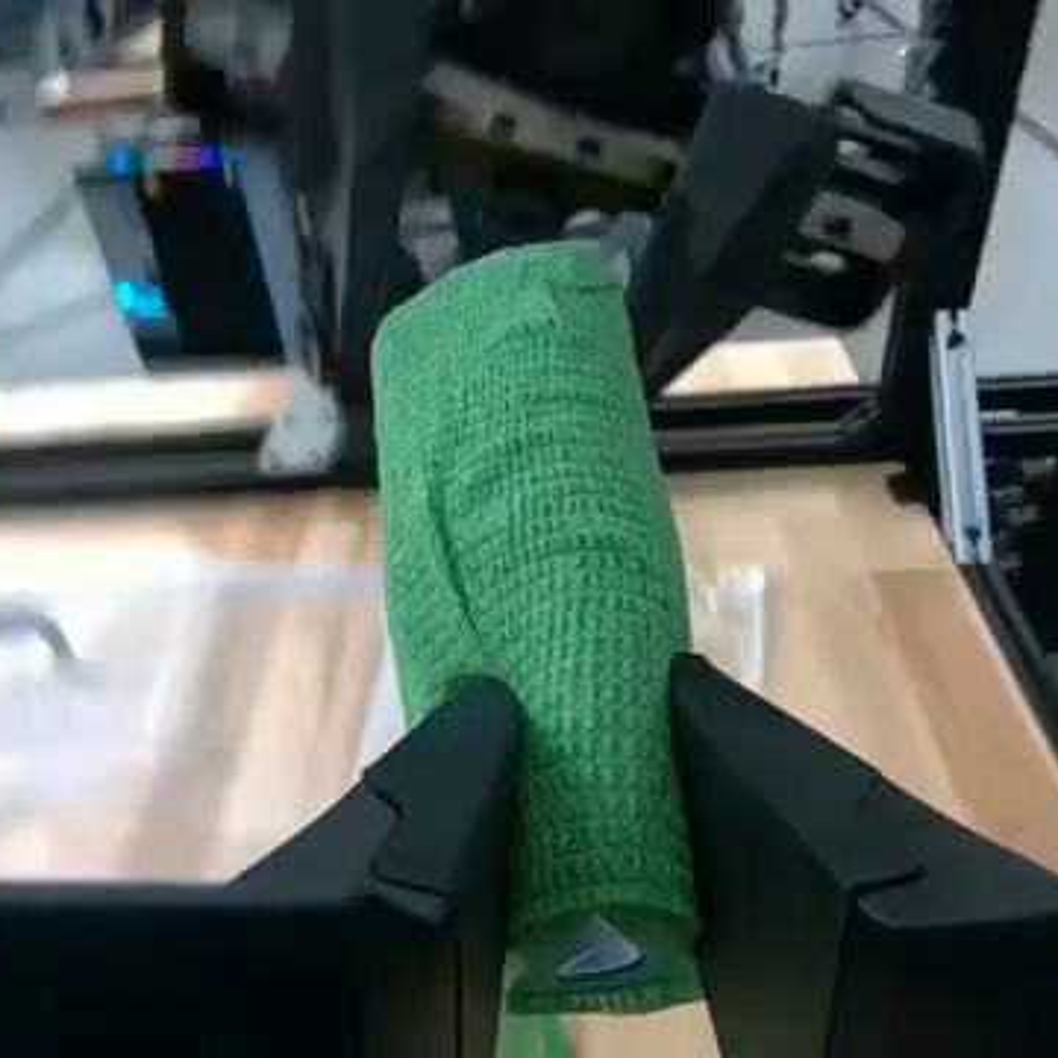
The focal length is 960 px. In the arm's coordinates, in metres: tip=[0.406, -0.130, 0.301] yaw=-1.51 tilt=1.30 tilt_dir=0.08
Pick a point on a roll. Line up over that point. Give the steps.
Roll: pixel (527, 501)
Going straight down, the gripper lands at: (576, 702)
Gap right in the image ≈ -0.004 m
Gap up in the image ≈ 0.019 m
Image right, in the arm's axes = (cos(yaw), sin(yaw)) = (cos(-1.51), sin(-1.51)) = (0.061, -0.998)
Image up, in the arm's axes = (-sin(yaw), cos(yaw)) = (0.998, 0.061)
Move = gap right * image right + gap up * image up = -0.004 * (0.061, -0.998) + 0.019 * (0.998, 0.061) = (0.019, 0.005) m
Goal = tip + move = (0.406, -0.130) + (0.019, 0.005) = (0.425, -0.125) m
Distance to move = sqrt(0.019^2 + 0.005^2) = 0.01965 m
Lined up already (within 0.02 m)? 0.01965 < 0.02, so yes
